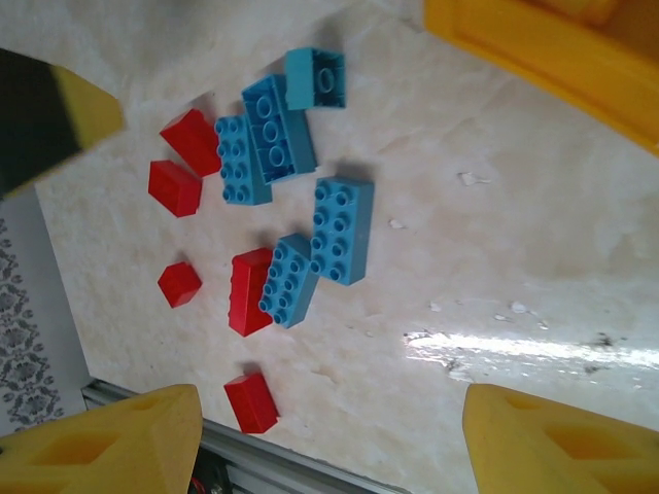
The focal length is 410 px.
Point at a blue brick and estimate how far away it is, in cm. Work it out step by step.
Location: (280, 129)
Opposite edges: (266, 77), (291, 177)
Span in pixels = sqrt((291 - 266)^2 + (177 - 77)^2) = 103 px
Actual span: about 6.4 cm
Distance = focal length * actual span / span in pixels = 410 * 6.4 / 103 = 25.5 cm
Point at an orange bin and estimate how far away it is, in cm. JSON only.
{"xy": [587, 50], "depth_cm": 13.6}
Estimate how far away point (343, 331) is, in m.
0.29
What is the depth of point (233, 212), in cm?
33.8
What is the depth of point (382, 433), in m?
0.29
